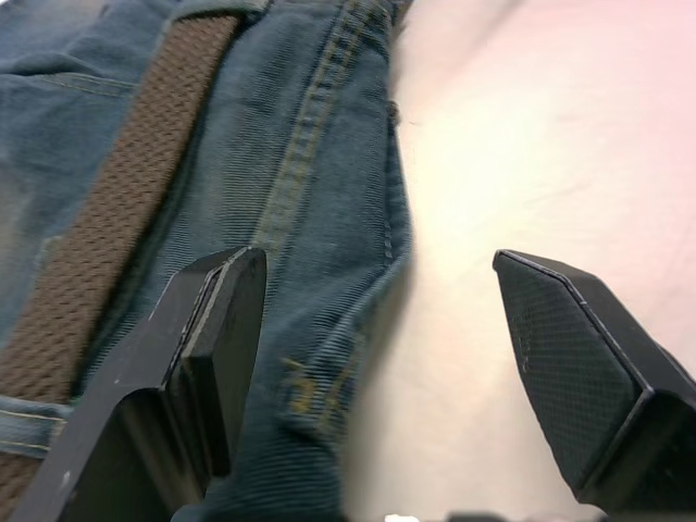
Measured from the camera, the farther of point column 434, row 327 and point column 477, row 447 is point column 434, row 327.
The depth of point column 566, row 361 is 7 centimeters.
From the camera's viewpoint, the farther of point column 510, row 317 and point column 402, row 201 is point column 402, row 201.
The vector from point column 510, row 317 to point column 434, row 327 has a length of 4 centimeters.
